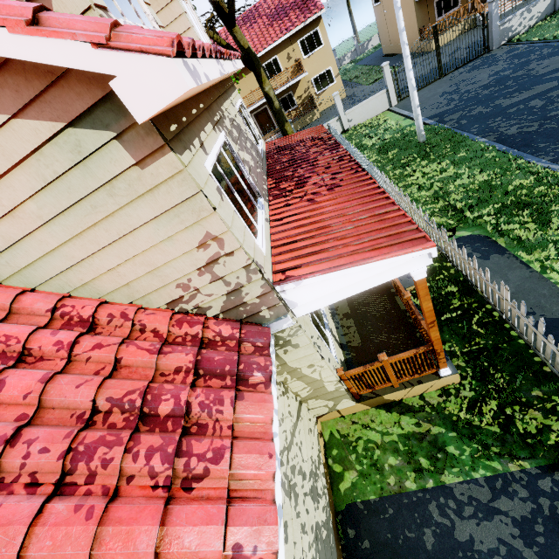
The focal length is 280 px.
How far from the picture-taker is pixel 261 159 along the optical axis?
7.47 m

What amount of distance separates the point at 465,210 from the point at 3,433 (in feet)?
34.3

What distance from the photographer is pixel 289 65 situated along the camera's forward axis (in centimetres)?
2528

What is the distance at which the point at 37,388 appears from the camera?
253cm

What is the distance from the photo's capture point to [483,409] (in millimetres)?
4859

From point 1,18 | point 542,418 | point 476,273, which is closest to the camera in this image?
point 1,18

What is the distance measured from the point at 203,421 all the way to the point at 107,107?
297cm

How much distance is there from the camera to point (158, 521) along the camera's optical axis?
206cm

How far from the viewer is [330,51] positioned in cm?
2488

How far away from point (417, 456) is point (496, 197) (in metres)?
7.56

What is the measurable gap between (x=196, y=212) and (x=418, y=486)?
5.45m

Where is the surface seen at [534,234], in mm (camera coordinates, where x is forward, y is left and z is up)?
(7012, -6387, 1128)

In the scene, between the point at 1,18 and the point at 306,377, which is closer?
the point at 1,18

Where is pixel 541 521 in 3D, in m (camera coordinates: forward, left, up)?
(3.79, -3.54, -3.27)

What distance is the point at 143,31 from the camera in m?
1.99

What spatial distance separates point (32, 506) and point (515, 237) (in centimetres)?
960

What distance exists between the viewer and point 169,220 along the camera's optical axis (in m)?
2.98

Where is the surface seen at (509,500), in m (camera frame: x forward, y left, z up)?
(4.04, -3.32, -3.20)

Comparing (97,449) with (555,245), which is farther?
(555,245)

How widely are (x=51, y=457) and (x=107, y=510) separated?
0.62 metres

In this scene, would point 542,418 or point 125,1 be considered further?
point 542,418

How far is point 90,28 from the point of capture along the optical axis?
6.24 feet

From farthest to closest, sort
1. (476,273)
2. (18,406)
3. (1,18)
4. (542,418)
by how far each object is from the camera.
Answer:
(476,273) > (542,418) > (18,406) > (1,18)
